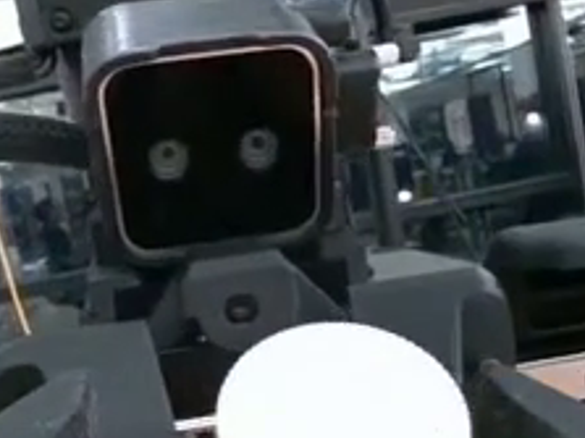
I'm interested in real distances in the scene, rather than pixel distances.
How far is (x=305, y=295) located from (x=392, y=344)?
6.8 cm

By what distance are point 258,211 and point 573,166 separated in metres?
3.75

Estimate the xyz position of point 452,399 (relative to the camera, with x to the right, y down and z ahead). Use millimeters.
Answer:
(16, 18, 87)

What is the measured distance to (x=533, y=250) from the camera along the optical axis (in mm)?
171

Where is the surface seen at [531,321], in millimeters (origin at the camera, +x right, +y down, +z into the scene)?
(47, 21, 175)

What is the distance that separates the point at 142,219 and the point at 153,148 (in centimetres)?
1.5

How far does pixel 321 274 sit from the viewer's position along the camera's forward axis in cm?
16.9

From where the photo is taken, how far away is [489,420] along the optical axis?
103mm

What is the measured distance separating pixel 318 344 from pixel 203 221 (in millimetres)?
79

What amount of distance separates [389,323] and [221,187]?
0.139 feet

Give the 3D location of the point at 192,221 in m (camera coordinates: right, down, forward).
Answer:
(-0.019, 0.001, 0.164)

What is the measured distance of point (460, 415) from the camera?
8.6 centimetres

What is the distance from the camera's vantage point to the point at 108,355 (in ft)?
0.46

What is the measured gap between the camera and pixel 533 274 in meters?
0.17

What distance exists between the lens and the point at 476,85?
3.67 metres

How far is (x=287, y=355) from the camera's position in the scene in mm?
88

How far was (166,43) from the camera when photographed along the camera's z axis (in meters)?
0.15
